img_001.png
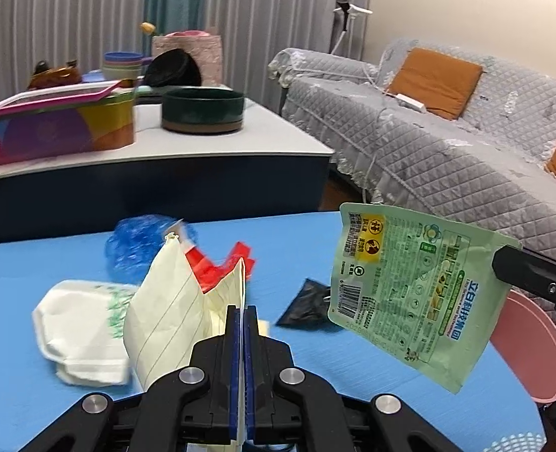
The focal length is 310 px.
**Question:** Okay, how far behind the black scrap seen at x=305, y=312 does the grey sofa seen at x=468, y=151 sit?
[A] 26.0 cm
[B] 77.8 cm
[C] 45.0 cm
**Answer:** [C]

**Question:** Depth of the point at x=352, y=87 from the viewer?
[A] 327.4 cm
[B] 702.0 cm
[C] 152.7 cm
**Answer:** [C]

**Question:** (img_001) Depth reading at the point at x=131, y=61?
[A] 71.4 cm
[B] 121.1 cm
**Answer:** [A]

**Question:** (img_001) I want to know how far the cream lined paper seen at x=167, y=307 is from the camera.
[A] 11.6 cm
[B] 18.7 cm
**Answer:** [A]

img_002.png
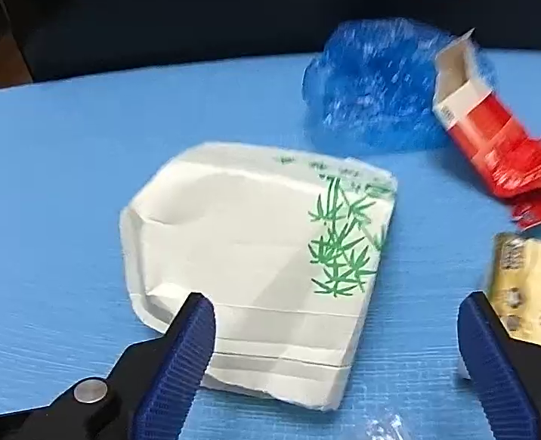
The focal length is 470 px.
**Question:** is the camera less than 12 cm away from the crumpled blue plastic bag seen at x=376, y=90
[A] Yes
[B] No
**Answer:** [B]

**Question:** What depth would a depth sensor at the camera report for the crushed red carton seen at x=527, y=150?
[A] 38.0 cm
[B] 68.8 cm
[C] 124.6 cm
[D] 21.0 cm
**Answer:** [D]

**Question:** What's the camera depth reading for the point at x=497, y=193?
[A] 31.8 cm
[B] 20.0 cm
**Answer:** [B]

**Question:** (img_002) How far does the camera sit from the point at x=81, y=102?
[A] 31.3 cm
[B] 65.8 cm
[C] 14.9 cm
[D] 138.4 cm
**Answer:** [A]

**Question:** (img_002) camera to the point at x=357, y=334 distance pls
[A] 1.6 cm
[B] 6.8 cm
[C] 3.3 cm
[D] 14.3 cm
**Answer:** [D]

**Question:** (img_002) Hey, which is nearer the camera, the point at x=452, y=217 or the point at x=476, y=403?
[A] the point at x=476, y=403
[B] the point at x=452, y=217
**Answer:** [A]

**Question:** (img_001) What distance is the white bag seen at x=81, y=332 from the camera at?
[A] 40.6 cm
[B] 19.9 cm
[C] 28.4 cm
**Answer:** [B]

